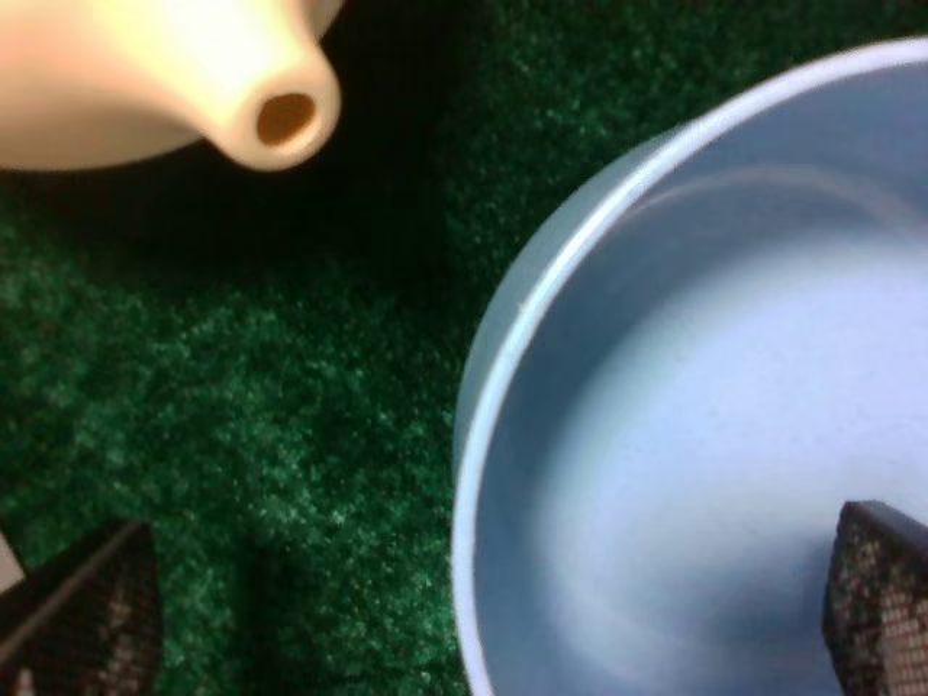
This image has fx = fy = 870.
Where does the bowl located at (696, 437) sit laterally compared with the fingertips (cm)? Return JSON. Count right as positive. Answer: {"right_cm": 3.7}
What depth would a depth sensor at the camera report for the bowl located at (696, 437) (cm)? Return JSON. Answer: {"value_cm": 15.4}
